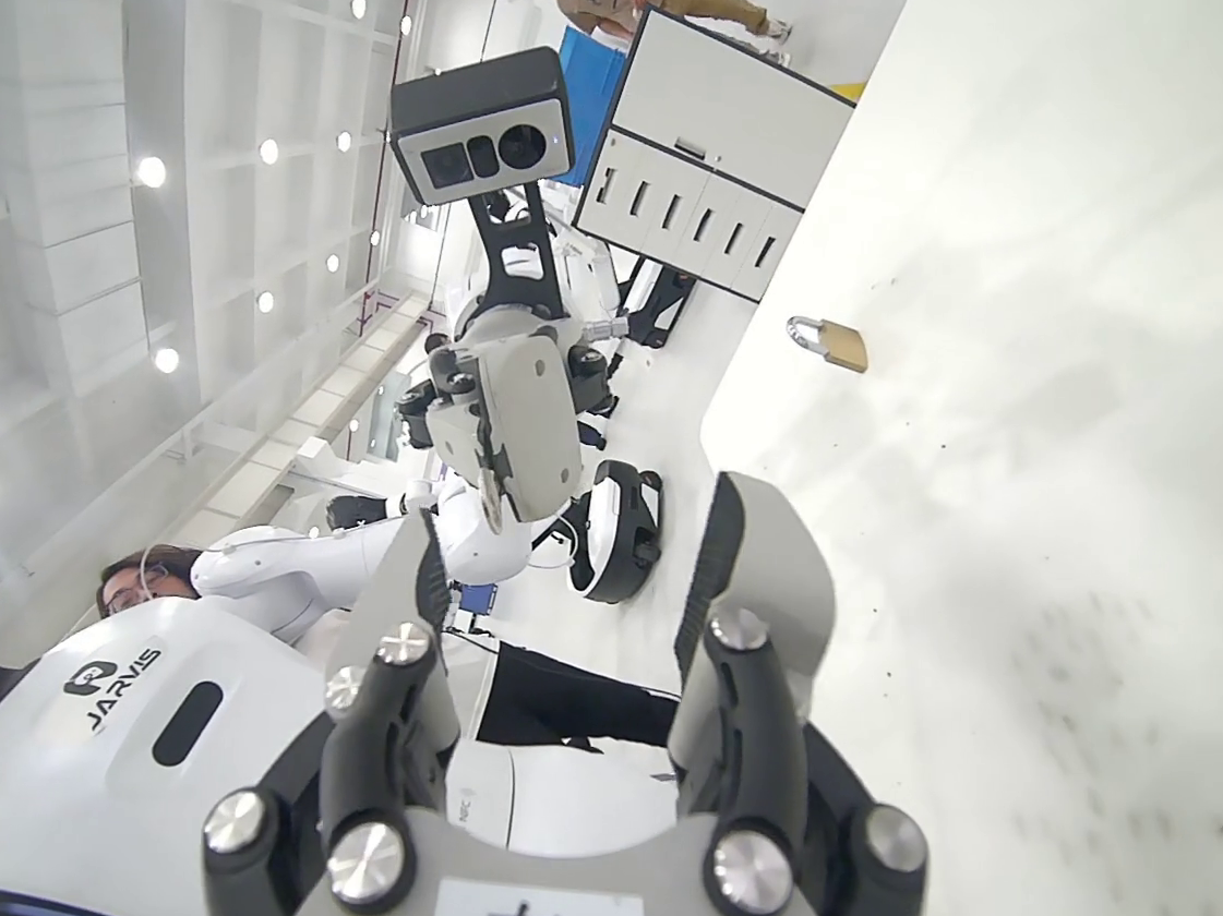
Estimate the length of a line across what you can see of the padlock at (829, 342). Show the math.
Real span ≈ 6.5 cm
Edge pixels: (786, 327), (867, 355)
Apparent span = √((867 - 786)² + (355 - 327)²) = 86 px
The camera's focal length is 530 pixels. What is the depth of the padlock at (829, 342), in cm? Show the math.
Depth = focal length · real span / apparent span = 530 · 6.5 / 86 = 40.1 cm
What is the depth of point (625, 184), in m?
1.794
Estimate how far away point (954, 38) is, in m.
0.377
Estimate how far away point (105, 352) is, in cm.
367.1
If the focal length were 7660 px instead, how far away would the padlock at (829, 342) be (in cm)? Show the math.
Depth = focal length · real span / apparent span = 7660 · 6.5 / 86 = 579.0 cm
